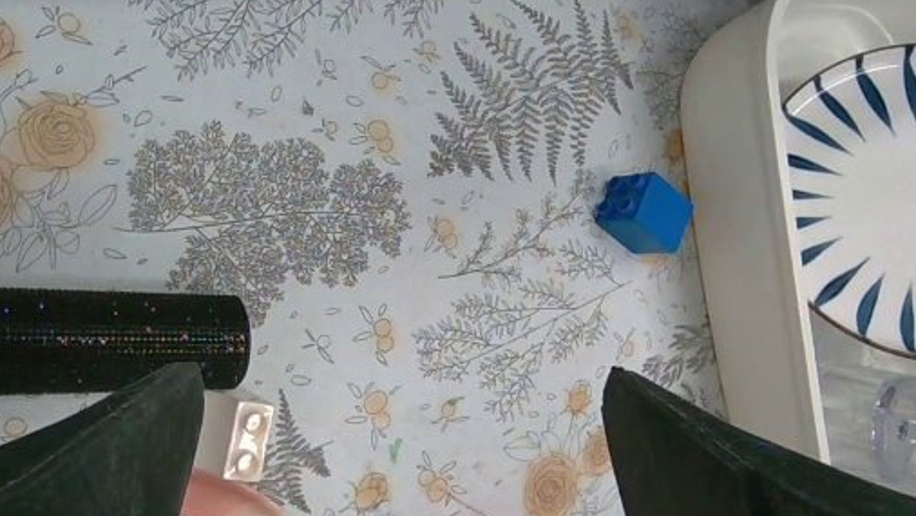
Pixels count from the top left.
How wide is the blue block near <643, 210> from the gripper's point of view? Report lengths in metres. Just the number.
0.053
